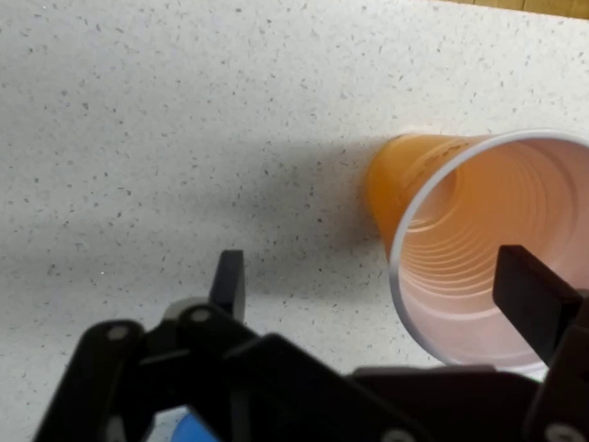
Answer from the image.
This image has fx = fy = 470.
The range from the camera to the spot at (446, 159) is 7 inches.
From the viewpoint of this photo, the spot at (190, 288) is 11 inches away.
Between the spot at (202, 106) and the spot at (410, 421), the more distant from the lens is the spot at (202, 106).
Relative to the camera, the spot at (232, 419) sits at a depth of 4 inches.
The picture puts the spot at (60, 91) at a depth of 10 inches.
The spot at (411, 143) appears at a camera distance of 10 inches.
